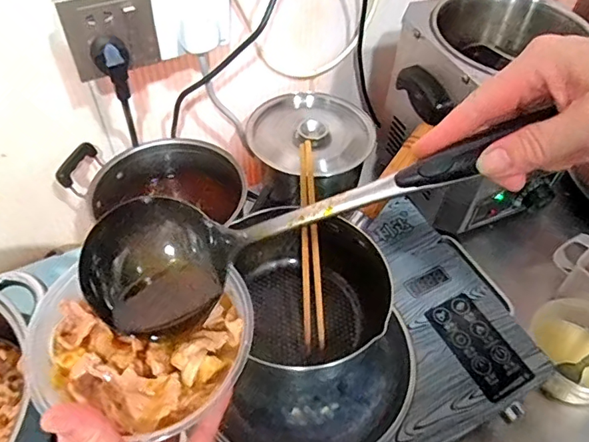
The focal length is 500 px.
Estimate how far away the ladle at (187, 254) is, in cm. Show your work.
Endpoints: (104, 215), (554, 115)
Actual size ≈ 28.9 cm
Size in the image = √((554 - 104)² + (215 - 115)²) = 461 px
Depth = focal length · actual size / size in the image = 500 · 28.9 / 461 = 31.3 cm
